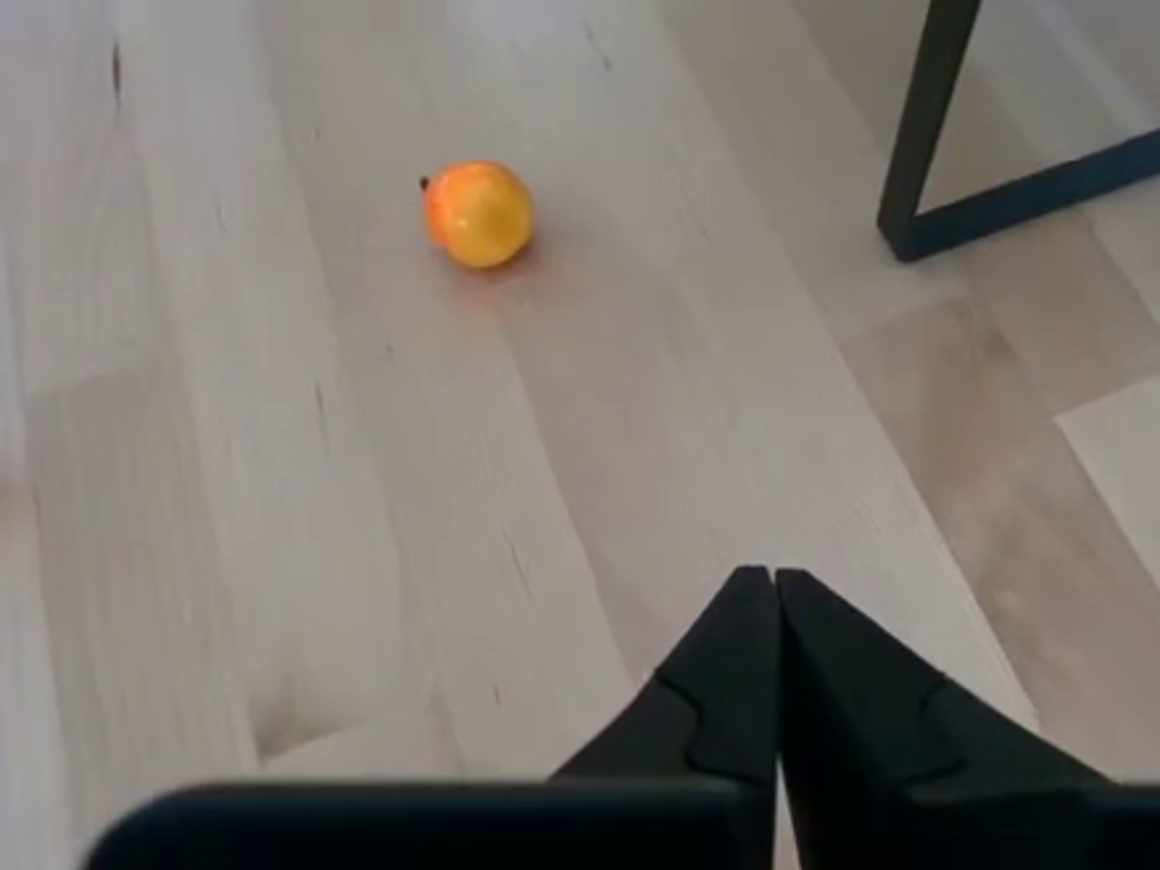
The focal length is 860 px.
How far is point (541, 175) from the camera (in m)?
0.286
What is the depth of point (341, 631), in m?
0.228
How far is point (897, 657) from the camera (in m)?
0.080
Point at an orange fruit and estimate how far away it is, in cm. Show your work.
Location: (475, 199)
Edge pixels: (470, 161), (488, 268)
Span in pixels = √((488 − 470)² + (268 − 161)²) = 109 px
True span ≈ 3.1 cm
Depth = focal length × true span / span in pixels = 860 × 3.1 / 109 = 24.5 cm
